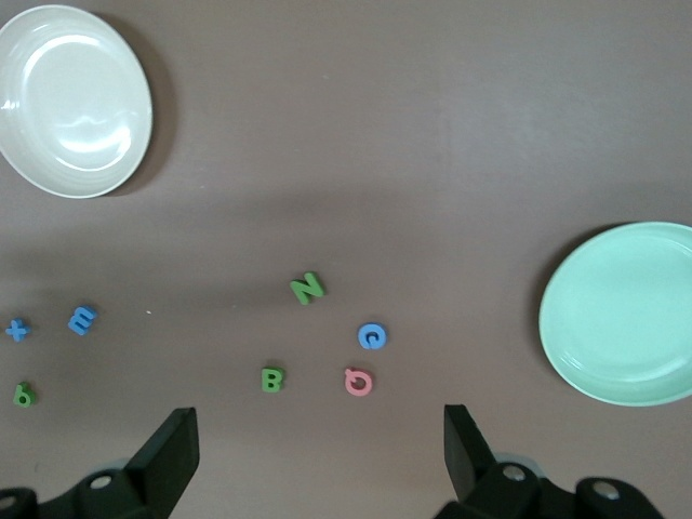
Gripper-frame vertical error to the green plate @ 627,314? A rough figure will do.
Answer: 3 centimetres down.
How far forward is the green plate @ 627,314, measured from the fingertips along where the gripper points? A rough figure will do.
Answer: 28 centimetres.
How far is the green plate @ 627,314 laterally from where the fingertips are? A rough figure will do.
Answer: 31 centimetres right.
